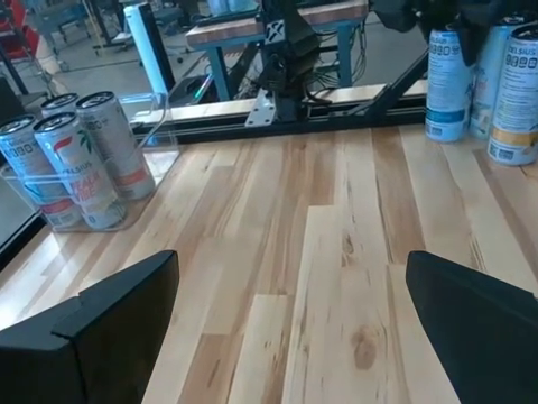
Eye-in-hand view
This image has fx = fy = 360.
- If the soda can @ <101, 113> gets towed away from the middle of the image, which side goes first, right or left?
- Left.
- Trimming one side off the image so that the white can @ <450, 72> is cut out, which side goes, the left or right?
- Right.
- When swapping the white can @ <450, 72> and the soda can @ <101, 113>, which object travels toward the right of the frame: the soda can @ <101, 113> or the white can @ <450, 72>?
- The soda can.
